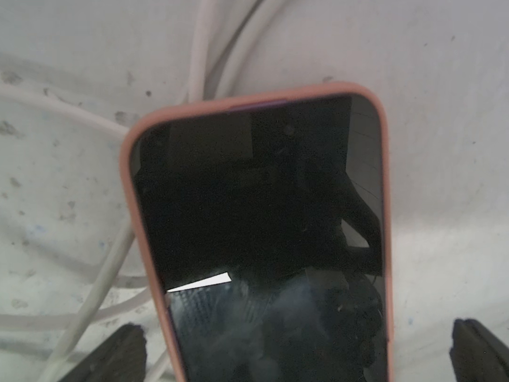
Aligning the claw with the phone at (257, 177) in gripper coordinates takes 0.8 cm to the left and 4.3 cm up.
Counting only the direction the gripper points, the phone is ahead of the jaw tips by 1.3 cm.
